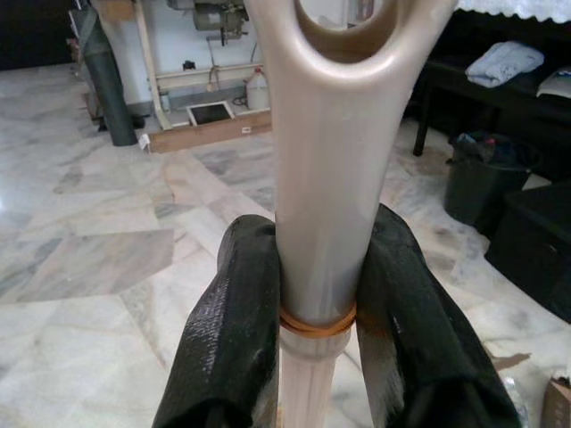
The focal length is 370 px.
Compare the point at <451, 247> with the point at <95, 364>: which one is closer to the camera? the point at <95, 364>
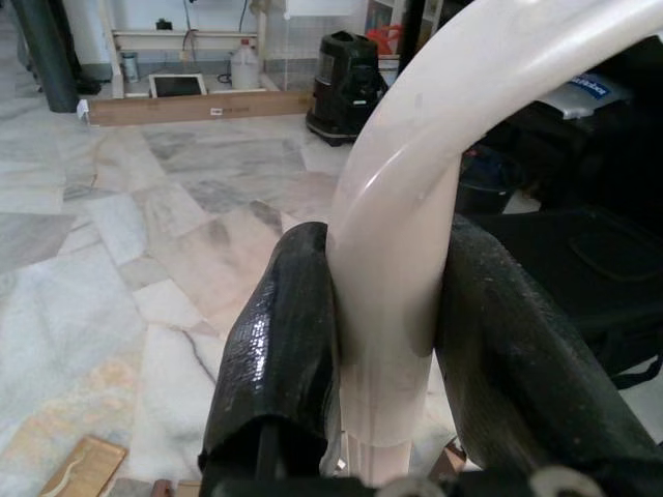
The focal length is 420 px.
Compare the point at <335, 278> with the point at <149, 433>: which one is closer to the camera? the point at <335, 278>
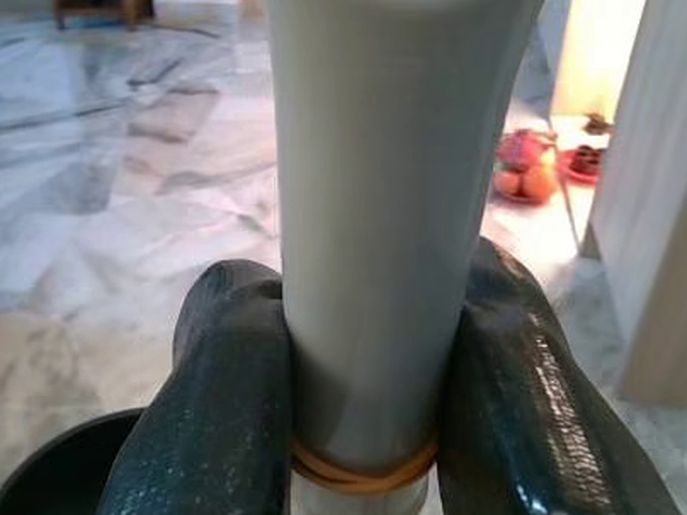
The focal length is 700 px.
Compare the point at <607, 422> with the point at <650, 301>: which one is closer to the camera? the point at <607, 422>
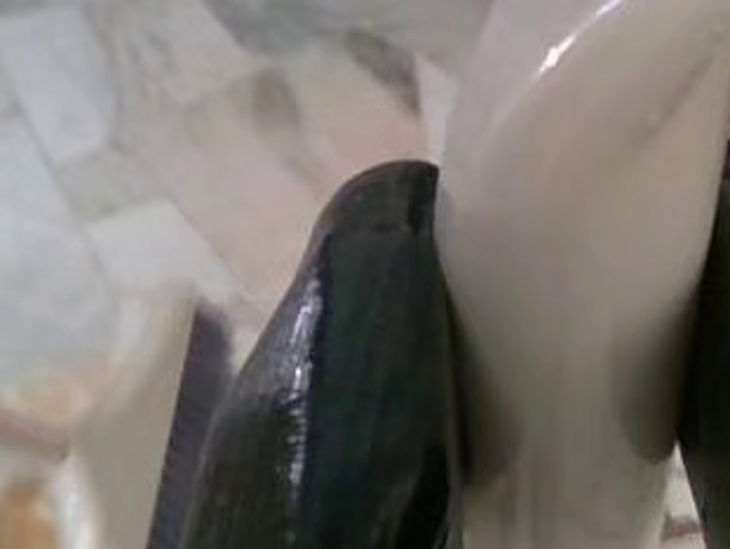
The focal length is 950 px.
Compare the point at <64, 104> with the point at <639, 268>: which one is closer to the camera? the point at <639, 268>
